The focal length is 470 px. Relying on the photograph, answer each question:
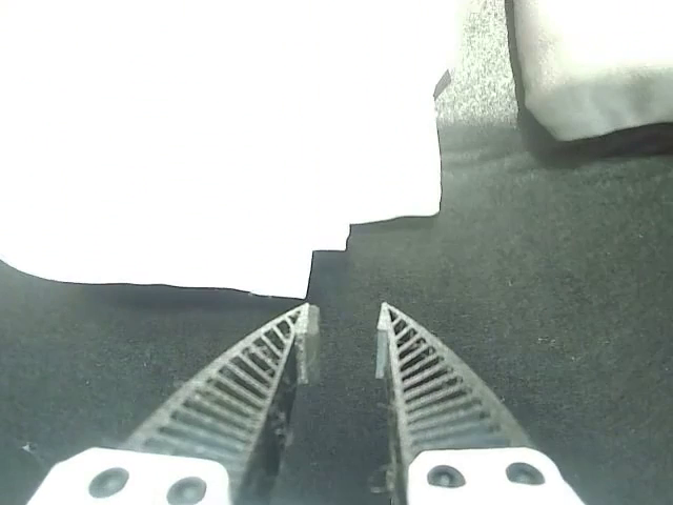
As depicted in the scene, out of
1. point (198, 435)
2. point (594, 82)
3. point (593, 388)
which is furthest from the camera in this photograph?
point (593, 388)

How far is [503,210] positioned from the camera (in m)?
0.20

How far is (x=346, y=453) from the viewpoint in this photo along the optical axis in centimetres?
21.6

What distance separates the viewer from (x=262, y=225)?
0.19 meters

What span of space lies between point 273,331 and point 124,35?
139 mm

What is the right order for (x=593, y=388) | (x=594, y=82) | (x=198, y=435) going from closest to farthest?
(x=198, y=435) < (x=594, y=82) < (x=593, y=388)

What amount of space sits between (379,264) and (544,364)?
0.08m

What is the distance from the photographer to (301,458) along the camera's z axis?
21.7cm

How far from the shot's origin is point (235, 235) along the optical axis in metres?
0.20

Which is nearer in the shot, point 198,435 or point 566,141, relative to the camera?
point 198,435

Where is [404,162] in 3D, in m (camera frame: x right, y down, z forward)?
(0.023, -0.036, 0.188)

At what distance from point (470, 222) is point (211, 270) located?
0.11m

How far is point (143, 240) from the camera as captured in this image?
197mm

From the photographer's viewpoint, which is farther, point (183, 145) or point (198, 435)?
point (183, 145)

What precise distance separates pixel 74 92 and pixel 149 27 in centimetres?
4.0

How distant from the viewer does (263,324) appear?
207 mm

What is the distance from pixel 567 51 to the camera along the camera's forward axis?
16.3cm

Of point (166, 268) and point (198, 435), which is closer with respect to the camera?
point (198, 435)

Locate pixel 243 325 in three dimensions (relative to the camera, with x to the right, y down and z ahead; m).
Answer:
(-0.045, 0.032, 0.207)

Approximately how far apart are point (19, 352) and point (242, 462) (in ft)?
0.61

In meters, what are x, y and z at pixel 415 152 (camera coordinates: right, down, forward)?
(0.027, -0.040, 0.187)

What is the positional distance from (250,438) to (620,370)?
0.598 ft

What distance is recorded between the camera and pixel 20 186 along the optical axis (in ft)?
0.63
